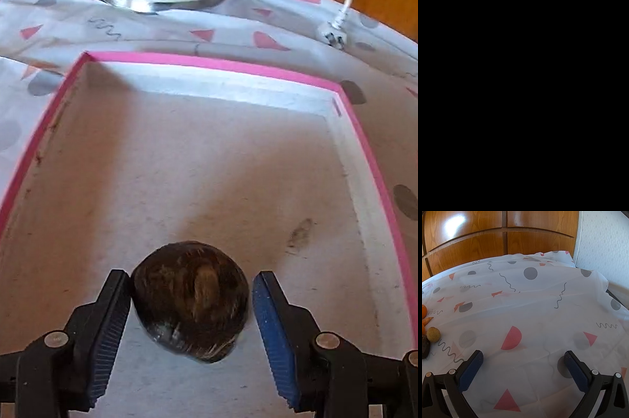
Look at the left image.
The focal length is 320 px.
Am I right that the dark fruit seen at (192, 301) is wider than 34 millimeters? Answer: Yes.
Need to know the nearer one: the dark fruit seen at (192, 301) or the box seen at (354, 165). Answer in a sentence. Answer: The dark fruit is the nearer one.
